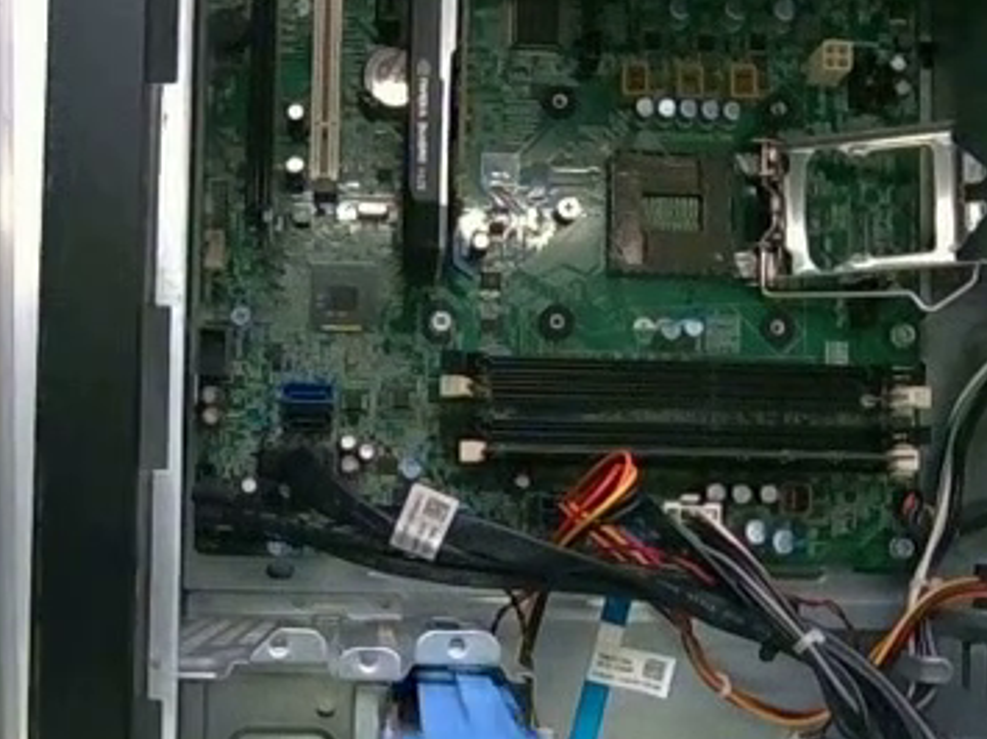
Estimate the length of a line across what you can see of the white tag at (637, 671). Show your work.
Actual span ≈ 2.3 cm
Endpoints: (593, 662), (672, 678)
Span in pixels = √((672 - 593)² + (678 - 662)²) = 81 px
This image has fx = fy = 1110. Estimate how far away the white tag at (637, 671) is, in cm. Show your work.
Distance = focal length × actual span / span in pixels = 1110 × 2.3 / 81 = 31.5 cm
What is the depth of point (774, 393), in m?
0.362
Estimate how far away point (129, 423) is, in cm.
20.7
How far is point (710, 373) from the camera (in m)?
0.363
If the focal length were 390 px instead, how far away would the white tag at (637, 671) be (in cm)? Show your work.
Distance = focal length × actual span / span in pixels = 390 × 2.3 / 81 = 11.1 cm
